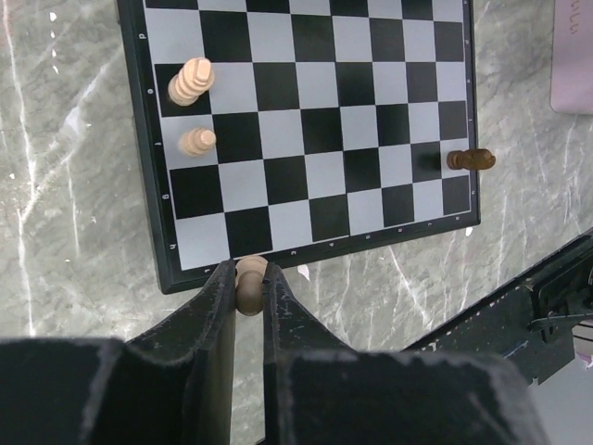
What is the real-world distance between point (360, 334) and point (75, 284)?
0.225 meters

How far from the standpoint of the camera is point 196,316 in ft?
0.296

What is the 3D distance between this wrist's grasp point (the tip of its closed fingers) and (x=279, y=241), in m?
0.134

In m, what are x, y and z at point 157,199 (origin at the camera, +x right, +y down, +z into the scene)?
(-0.086, -0.014, 0.240)

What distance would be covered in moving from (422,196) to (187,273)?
20.0 centimetres

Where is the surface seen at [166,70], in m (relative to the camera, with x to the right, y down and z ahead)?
(-0.079, -0.091, 0.237)

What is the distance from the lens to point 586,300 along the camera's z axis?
0.462 m

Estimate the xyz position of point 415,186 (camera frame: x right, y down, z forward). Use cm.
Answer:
(9.6, -2.9, 33.3)

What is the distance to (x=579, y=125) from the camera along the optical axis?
17.72 inches

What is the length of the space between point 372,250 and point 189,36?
212 mm

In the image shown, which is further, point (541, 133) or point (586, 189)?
point (586, 189)

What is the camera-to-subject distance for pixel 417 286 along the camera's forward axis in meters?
0.366

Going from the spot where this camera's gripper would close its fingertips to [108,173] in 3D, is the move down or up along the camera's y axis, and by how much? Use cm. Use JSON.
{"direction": "up", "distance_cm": 4.9}

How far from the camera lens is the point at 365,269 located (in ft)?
1.108

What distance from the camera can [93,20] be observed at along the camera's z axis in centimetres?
23.1

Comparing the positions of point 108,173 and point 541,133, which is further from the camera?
point 541,133

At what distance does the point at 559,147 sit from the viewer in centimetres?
43.8

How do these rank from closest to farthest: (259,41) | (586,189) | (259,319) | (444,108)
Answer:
(259,319) → (259,41) → (444,108) → (586,189)

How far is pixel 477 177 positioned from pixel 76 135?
320 millimetres

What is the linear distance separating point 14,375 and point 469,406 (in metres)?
0.037

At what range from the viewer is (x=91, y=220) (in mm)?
240

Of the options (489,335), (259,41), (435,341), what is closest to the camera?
(259,41)

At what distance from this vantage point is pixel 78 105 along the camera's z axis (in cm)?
23.1

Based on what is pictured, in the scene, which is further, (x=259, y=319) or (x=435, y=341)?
(x=435, y=341)

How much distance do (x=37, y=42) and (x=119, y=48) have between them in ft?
0.145

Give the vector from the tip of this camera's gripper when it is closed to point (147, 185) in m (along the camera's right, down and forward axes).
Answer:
(-0.075, -0.041, 0.090)

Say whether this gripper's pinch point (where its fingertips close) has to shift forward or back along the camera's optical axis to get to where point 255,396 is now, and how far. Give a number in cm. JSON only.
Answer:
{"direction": "back", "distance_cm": 10.1}
